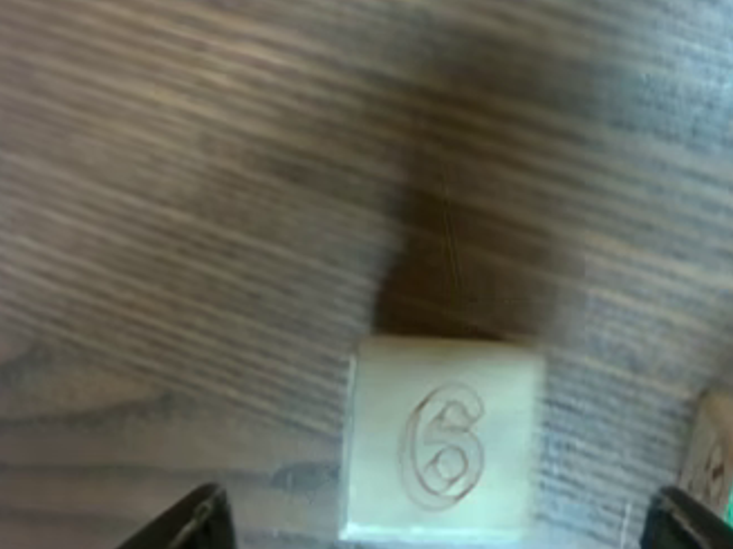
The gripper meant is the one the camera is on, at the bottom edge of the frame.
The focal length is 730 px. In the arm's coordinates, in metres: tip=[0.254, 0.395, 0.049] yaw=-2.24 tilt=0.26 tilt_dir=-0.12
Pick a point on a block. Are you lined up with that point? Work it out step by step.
Block: at (444, 404)
Where the gripper would land: (456, 440)
Gap right in the image ≈ -0.002 m
Gap up in the image ≈ 0.006 m
Image right, in the arm's axes = (cos(yaw), sin(yaw)) = (cos(-2.24), sin(-2.24)) = (-0.620, -0.784)
Image up, in the arm's axes = (-sin(yaw), cos(yaw)) = (0.784, -0.620)
Move = gap right * image right + gap up * image up = -0.002 * (-0.620, -0.784) + 0.006 * (0.784, -0.620) = (0.006, -0.002) m
Goal = tip + move = (0.254, 0.395) + (0.006, -0.002) = (0.260, 0.393) m
Length of the move = sqrt(0.006^2 + (-0.002)^2) = 0.006 m
Lined up (within 0.02 m)? 0.006 < 0.02, so yes
